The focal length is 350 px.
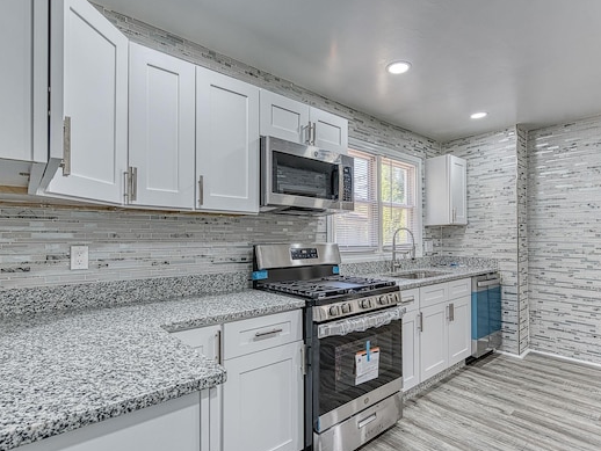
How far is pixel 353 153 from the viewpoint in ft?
10.8

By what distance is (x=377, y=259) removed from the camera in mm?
3404

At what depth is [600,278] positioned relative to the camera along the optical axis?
3.26 metres

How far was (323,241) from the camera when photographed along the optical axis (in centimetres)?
294

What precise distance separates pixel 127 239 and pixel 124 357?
111 cm

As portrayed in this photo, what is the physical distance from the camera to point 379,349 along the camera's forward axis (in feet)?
7.15

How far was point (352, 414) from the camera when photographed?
6.50 feet

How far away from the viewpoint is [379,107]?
10.6ft

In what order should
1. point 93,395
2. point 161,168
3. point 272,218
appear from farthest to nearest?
1. point 272,218
2. point 161,168
3. point 93,395

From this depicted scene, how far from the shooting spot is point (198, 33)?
7.07 feet

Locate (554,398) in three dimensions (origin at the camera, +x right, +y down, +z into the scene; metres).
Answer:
(2.02, 1.38, 2.60)

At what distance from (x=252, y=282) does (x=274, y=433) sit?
3.15 ft

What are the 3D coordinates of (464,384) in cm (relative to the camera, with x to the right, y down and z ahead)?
(144, 139, 290)

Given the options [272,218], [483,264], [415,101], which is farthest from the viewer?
[483,264]

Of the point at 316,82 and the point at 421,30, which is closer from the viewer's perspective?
the point at 421,30

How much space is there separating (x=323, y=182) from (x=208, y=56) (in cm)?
110

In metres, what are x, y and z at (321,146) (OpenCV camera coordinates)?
(0.16, -0.56, 2.53)

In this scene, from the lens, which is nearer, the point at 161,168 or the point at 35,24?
the point at 35,24

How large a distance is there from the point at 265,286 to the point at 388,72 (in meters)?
1.77

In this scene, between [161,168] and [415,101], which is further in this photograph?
[415,101]

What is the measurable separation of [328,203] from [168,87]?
1.19 meters

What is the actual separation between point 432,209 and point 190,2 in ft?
10.0

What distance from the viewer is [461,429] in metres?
2.20
